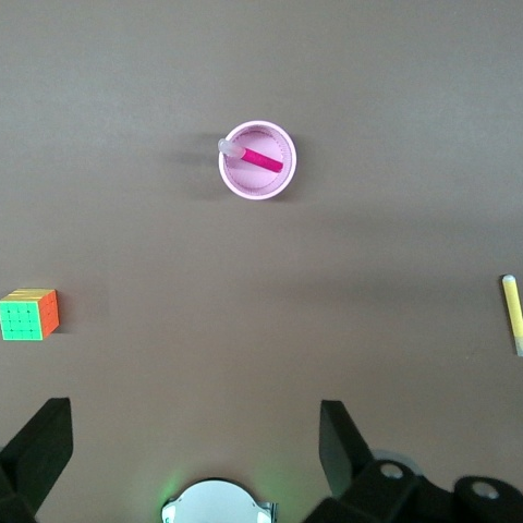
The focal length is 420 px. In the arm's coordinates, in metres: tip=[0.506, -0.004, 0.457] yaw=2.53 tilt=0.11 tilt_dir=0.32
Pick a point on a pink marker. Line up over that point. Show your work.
Pink marker: pixel (232, 149)
Where the gripper would land: (236, 252)
Gap right in the image ≈ 0.001 m
Gap up in the image ≈ 0.135 m
Image right, in the arm's axes = (cos(yaw), sin(yaw)) = (cos(2.53), sin(2.53)) = (-0.819, 0.574)
Image up, in the arm's axes = (-sin(yaw), cos(yaw)) = (-0.574, -0.819)
Move = gap right × image right + gap up × image up = 0.001 × (-0.819, 0.574) + 0.135 × (-0.574, -0.819) = (-0.078, -0.110) m
Target = tip + move = (0.506, -0.004) + (-0.078, -0.110) = (0.428, -0.114) m
Length of the move = √((-0.078)² + (-0.110)²) = 0.135 m
Lined up before moving (within 0.02 m)? 0.135 ≥ 0.02, so no
